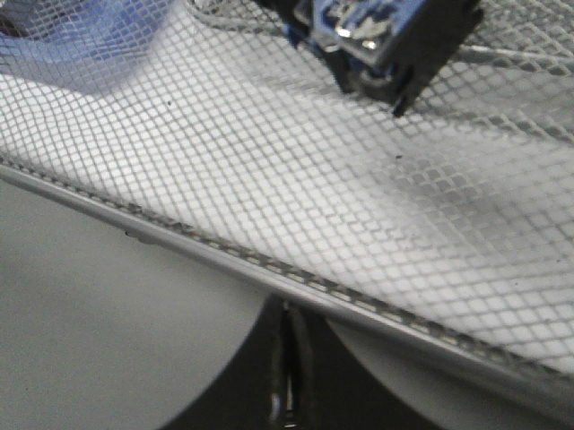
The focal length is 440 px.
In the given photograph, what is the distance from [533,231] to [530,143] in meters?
0.040

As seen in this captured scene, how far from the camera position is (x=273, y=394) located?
0.227 feet

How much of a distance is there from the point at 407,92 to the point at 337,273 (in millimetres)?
103

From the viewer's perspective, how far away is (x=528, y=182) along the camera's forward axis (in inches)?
7.45

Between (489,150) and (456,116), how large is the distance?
0.023 meters

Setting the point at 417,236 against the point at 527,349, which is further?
the point at 417,236

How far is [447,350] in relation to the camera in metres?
0.169

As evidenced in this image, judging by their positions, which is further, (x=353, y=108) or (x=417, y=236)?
(x=353, y=108)

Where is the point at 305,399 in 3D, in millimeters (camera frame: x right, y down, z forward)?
(3, 30, 68)

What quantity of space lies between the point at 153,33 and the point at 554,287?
26.9cm

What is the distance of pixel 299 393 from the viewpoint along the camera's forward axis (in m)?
0.084

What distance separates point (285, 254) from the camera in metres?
0.220

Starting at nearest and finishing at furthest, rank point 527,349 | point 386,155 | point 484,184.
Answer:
point 527,349 → point 484,184 → point 386,155

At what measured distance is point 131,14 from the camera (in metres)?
0.288

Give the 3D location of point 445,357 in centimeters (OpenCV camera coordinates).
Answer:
(6.1, 5.8, 16.8)

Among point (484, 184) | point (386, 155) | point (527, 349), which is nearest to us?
point (527, 349)

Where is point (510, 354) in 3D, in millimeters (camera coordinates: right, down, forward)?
(87, 58, 172)

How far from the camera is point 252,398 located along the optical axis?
2.69 inches

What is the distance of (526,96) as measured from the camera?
0.660 ft

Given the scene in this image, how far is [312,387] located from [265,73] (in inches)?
8.54

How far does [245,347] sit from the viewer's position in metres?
0.085

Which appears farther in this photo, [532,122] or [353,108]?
[353,108]

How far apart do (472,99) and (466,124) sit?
0.041 feet
